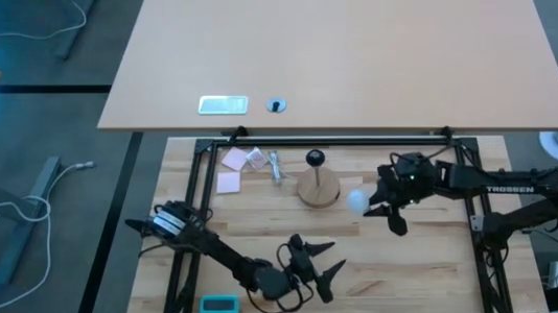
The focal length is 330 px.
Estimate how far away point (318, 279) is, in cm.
81.0
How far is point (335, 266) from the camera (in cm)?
83.8
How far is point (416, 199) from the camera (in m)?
0.815
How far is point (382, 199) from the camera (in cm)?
89.2
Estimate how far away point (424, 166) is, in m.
0.731
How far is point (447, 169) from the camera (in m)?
0.767
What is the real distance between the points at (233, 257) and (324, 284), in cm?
22.2
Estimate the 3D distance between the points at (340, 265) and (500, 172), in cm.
42.9
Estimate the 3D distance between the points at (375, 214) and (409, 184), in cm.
12.4
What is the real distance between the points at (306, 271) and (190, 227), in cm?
36.0
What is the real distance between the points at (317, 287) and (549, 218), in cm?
56.6
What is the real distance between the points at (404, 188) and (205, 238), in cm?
47.1
